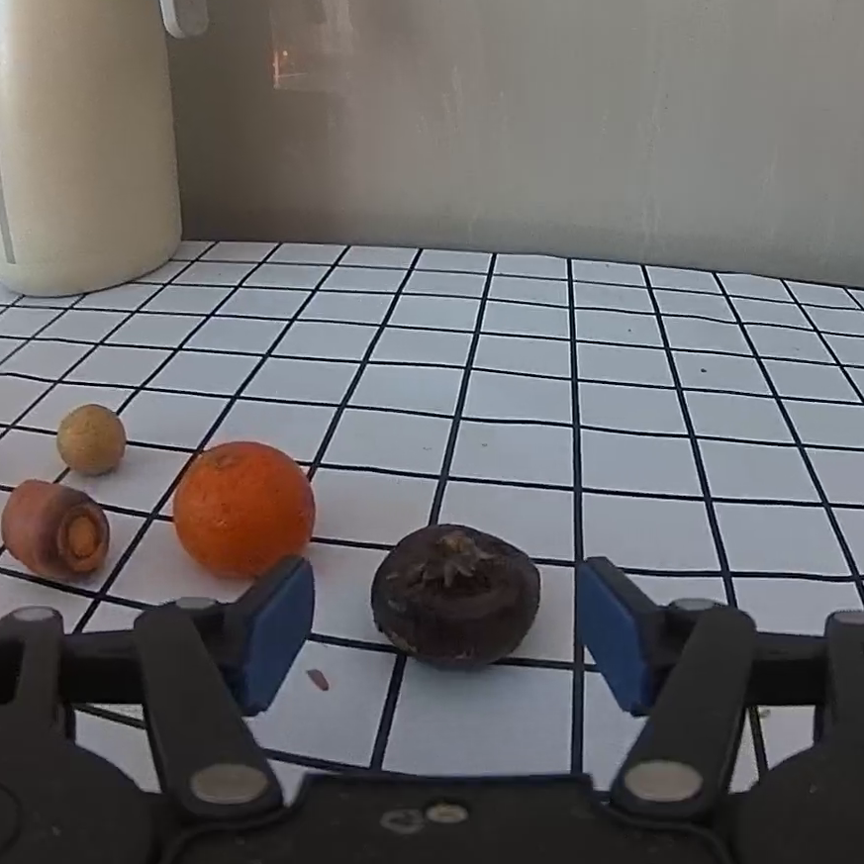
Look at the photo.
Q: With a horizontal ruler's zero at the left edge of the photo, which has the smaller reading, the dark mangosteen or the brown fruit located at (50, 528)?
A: the brown fruit
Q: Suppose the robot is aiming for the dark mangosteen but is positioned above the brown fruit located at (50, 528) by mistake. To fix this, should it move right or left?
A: right
